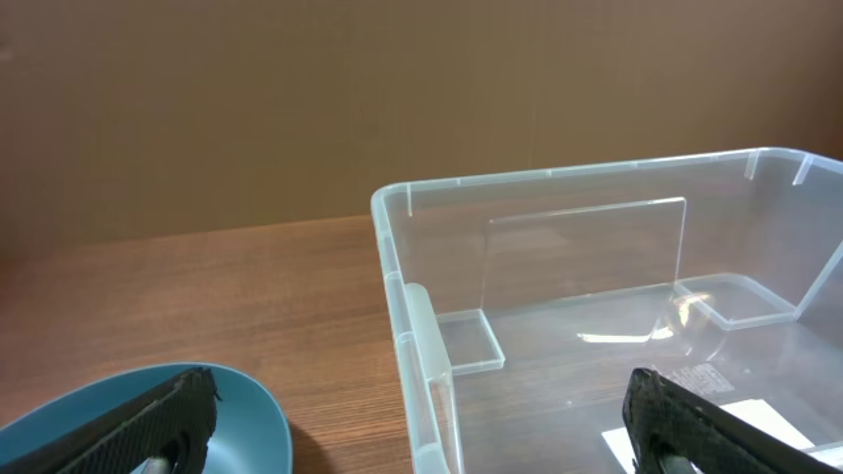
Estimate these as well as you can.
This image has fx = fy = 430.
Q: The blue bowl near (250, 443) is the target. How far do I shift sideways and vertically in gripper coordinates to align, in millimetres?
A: left: 111 millimetres, then down: 168 millimetres
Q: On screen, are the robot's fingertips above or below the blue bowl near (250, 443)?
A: above
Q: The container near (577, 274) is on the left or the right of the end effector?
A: right
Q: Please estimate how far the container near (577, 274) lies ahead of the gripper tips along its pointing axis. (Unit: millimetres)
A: approximately 281 millimetres
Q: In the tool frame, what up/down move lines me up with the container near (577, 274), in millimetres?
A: down: 139 millimetres
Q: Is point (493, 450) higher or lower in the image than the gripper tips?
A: lower
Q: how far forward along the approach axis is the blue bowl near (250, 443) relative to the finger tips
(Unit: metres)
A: approximately 0.117 metres
